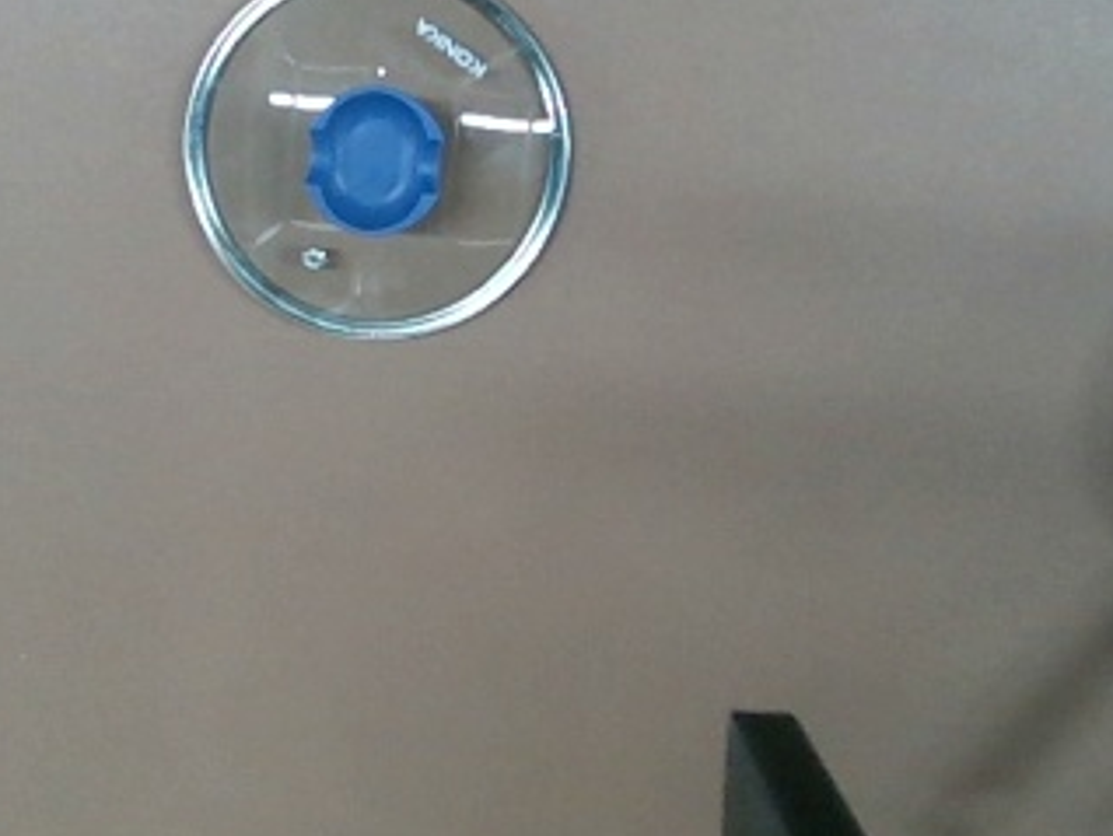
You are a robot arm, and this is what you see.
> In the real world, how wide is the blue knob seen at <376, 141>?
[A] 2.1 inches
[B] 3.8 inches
A
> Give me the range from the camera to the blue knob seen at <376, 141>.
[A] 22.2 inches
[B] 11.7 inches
A
